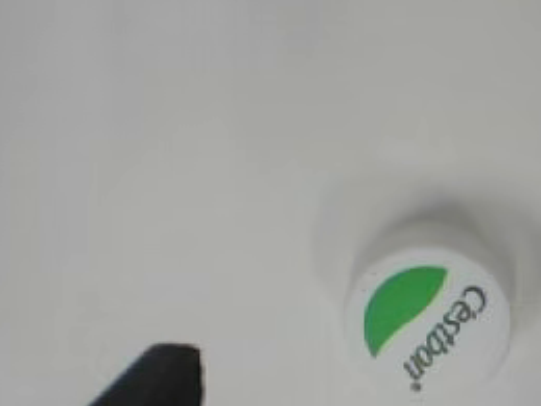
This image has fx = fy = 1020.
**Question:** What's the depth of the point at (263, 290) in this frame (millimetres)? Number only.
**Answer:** 229

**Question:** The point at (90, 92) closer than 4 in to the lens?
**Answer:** No

